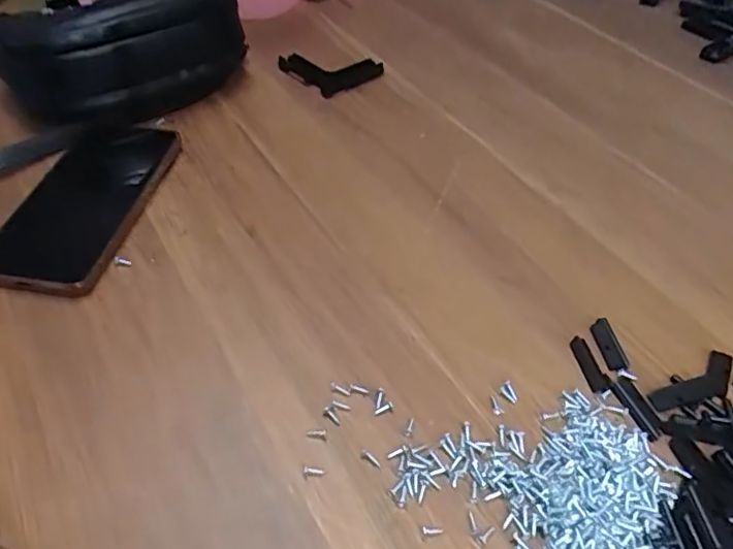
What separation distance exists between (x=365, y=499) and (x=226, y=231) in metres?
0.207

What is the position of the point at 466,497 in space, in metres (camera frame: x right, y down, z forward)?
(0.048, 0.107, 0.275)

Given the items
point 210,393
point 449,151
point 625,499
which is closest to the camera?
point 625,499

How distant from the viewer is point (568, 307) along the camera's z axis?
366mm

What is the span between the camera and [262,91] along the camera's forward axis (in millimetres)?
533

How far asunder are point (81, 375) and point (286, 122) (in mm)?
281

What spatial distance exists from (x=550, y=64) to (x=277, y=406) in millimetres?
475

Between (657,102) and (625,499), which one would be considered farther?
(657,102)

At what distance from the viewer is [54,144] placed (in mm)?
451

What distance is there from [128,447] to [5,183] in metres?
0.236

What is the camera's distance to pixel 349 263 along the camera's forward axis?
14.56 inches

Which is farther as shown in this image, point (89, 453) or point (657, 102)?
point (657, 102)

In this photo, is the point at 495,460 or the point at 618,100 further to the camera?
the point at 618,100

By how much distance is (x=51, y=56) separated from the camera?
414mm

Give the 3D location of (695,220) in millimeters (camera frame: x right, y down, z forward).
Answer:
(248, -41, 434)

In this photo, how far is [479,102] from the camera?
0.541 metres

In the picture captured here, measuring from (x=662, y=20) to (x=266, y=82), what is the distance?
18.96 inches

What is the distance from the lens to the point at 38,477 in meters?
0.270

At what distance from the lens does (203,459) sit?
282mm

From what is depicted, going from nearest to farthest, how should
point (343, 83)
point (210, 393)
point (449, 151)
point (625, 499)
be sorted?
point (625, 499), point (210, 393), point (449, 151), point (343, 83)

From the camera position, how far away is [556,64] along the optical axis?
1.955ft

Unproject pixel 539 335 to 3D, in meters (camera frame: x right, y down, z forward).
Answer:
(0.104, 0.037, 0.347)

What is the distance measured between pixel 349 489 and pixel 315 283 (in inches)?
5.12
